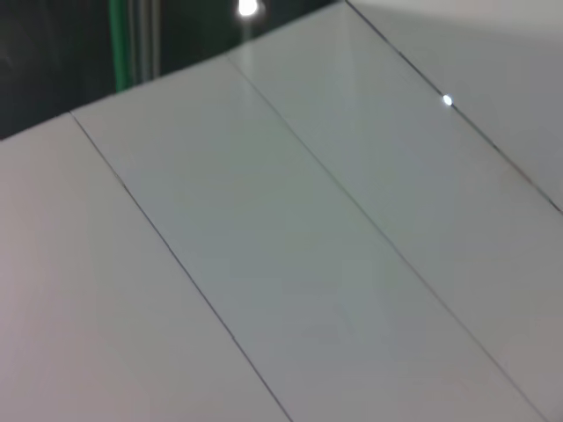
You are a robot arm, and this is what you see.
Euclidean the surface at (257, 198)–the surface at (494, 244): 0.507 m.
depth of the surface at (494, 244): 1.122 m.
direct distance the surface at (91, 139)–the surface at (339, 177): 0.539 m.
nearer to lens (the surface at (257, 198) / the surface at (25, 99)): The surface at (257, 198).
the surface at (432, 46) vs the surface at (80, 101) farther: The surface at (80, 101).
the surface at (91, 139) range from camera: 1.146 m.
